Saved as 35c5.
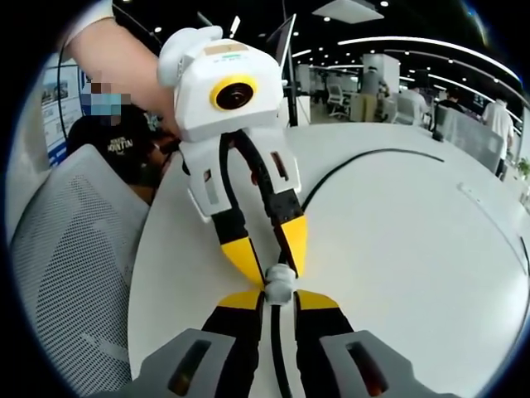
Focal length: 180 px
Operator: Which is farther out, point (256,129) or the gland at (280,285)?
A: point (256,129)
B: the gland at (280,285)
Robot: A
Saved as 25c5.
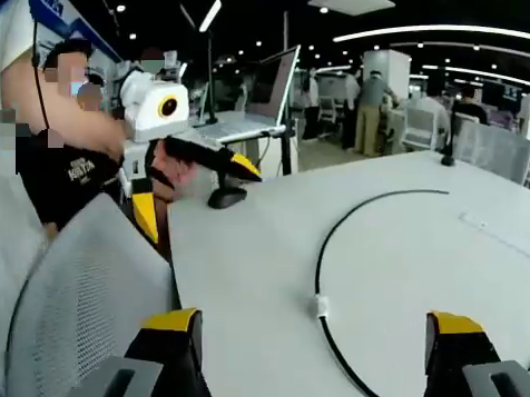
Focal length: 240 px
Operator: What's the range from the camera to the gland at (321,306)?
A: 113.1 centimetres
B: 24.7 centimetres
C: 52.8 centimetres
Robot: B
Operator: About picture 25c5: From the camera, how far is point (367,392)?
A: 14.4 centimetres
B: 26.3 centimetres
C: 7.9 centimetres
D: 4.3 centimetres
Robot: A
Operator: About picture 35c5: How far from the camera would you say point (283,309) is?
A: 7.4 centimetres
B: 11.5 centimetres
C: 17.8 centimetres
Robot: B
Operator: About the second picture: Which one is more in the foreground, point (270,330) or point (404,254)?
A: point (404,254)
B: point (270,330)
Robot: B
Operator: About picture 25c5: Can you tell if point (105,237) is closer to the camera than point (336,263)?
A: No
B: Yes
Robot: B
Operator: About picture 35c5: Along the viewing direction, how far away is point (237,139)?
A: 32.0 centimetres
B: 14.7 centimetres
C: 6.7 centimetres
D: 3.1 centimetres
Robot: B
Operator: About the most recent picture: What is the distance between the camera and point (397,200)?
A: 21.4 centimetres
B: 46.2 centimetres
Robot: B
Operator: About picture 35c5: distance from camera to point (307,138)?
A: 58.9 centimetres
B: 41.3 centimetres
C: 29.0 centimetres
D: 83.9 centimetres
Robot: B
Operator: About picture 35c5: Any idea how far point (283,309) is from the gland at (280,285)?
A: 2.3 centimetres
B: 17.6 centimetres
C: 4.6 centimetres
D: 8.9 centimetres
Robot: A
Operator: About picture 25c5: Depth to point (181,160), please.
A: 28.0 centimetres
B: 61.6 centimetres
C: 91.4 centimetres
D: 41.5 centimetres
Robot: A
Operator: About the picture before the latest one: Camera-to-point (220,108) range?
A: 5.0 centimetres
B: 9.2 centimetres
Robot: B
